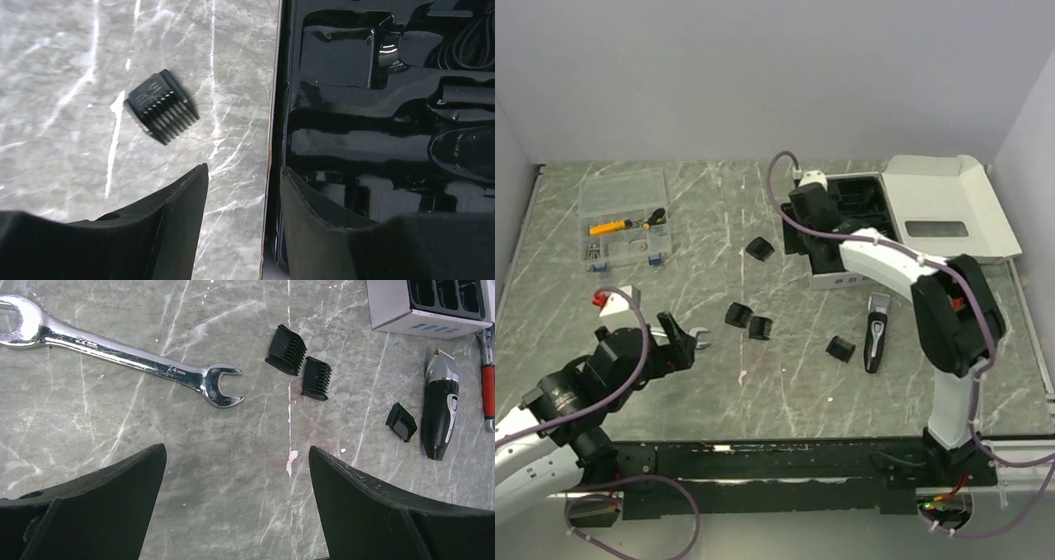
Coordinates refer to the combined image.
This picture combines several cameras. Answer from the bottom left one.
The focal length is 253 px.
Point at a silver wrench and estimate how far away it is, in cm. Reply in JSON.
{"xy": [134, 358], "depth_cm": 23.5}
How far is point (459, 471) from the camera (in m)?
0.445
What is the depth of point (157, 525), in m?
0.238
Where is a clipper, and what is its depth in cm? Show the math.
Location: (441, 411)
Opposite edges: (435, 459), (445, 352)
Span in the image = sqrt((445 - 435)^2 + (459 - 352)^2) = 107 px
True span ≈ 17.5 cm
Distance from the camera = focal length * true span / span in the image = 253 * 17.5 / 107 = 41.4 cm
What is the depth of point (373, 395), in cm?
36.8
